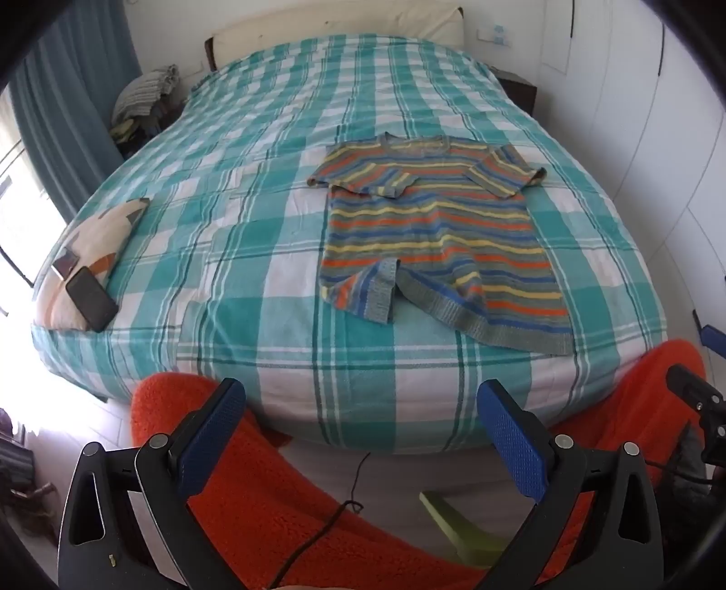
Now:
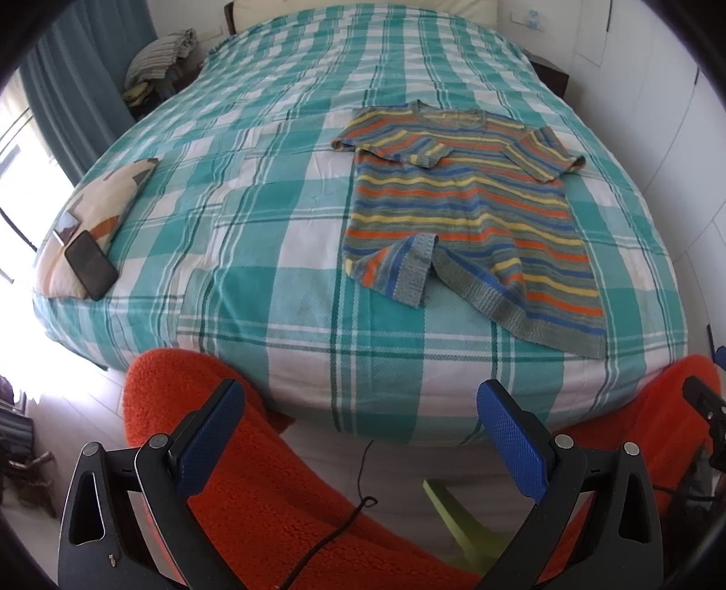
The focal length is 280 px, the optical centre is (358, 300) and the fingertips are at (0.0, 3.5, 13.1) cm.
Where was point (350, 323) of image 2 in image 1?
[329, 342]
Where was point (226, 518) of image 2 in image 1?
[222, 514]
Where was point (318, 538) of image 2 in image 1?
[306, 530]
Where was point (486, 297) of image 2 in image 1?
[447, 310]
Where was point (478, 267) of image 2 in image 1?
[439, 284]
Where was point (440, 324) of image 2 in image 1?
[408, 337]
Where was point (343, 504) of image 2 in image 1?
[329, 502]
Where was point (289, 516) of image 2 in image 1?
[278, 510]
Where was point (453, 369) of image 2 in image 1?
[422, 376]
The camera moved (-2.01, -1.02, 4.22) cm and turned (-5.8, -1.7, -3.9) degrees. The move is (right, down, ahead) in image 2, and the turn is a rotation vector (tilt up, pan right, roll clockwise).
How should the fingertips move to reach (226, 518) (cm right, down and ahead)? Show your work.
Match in image 1: (222, 514)
Lens distortion: too large to triangulate
Depth ≈ 13.6 cm
Right of the camera ≈ -9.3 cm
Down from the camera ≈ 15.4 cm
Offset = (right, down, depth) − fingertips = (-9.3, 15.4, 13.6) − (0.0, 3.5, 13.1) = (-9.3, 11.9, 0.5) cm
Would closing now pinch that exact spot? no
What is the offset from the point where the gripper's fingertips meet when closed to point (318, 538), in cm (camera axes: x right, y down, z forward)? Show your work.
Match in image 1: (306, 530)
Lens distortion: too large to triangulate
Depth ≈ 15.3 cm
Right of the camera ≈ -3.0 cm
Down from the camera ≈ 18.0 cm
Offset = (right, down, depth) − fingertips = (-3.0, 18.0, 15.3) − (0.0, 3.5, 13.1) = (-3.0, 14.5, 2.2) cm
Would closing now pinch that exact spot? no
